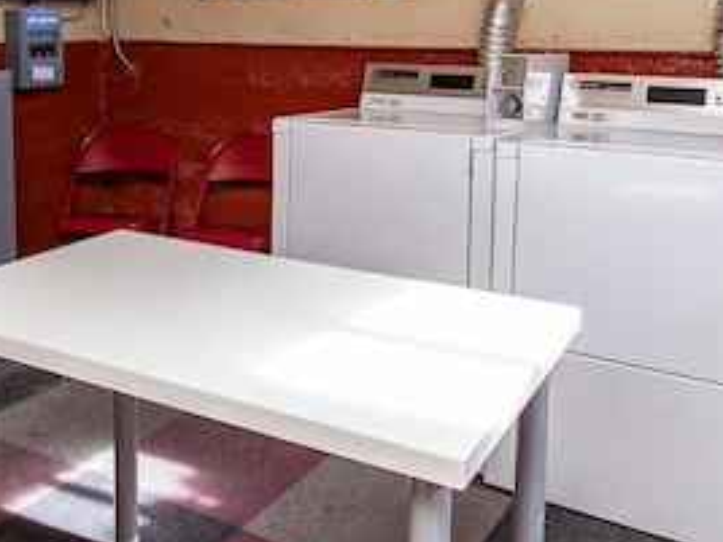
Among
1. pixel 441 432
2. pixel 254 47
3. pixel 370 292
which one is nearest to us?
pixel 441 432

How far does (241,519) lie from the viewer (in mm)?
2674

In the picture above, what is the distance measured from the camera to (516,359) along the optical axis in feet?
5.18

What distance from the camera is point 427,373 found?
1513mm

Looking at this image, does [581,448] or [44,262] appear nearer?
[44,262]

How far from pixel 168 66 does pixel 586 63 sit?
1978 mm

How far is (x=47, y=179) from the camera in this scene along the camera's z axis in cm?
430

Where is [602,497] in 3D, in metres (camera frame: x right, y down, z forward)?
(0.67, 0.62, 2.79)

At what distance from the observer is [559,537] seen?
2.71 meters

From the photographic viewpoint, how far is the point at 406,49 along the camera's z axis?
3.72m

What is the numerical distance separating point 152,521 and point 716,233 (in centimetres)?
170

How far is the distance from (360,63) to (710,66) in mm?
1370

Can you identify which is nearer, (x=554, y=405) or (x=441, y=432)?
(x=441, y=432)

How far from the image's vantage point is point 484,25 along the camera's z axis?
340 cm

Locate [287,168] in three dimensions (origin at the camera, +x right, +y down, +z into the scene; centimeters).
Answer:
(-25, -35, 310)

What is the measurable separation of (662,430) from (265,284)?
4.21ft

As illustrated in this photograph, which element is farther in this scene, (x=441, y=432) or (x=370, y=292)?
(x=370, y=292)

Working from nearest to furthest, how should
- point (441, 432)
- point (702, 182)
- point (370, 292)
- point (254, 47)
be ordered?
point (441, 432), point (370, 292), point (702, 182), point (254, 47)

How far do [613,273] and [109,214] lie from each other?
8.90 feet

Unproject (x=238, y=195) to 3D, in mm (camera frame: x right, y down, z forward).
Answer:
(-570, -353, 4215)

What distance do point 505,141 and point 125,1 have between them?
8.11ft

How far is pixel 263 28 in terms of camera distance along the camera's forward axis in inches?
159

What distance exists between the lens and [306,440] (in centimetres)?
136
